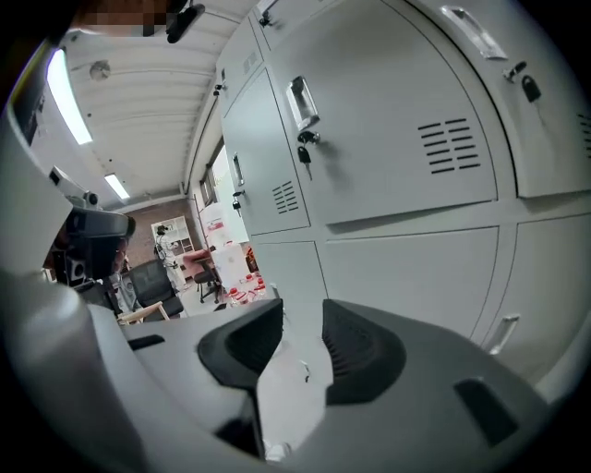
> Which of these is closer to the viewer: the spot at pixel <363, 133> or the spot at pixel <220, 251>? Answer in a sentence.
In this photo, of the spot at pixel <363, 133> and the spot at pixel <220, 251>, the one closer to the camera is the spot at pixel <363, 133>.
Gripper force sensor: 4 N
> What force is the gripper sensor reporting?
4 N
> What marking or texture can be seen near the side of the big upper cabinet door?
It has rows of short horizontal slots cut into it.
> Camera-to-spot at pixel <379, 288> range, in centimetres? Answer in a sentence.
The range from the camera to the spot at pixel <379, 288> is 21.4cm.
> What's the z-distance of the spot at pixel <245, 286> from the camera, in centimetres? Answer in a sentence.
The distance between the camera and the spot at pixel <245, 286> comes out to 128.4cm.
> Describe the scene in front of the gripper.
The gripper is facing a bank of light grey cabinets with handles and keys hanging from some of the doors. Off to the left, the room opens up to show office chairs, a white shelf and a brick wall. Long bright lights hang from a white ceiling.
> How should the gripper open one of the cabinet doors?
Grip the handle and pull gently.
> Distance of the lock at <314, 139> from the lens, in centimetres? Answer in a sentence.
The lock at <314, 139> is at a depth of 19.5cm.
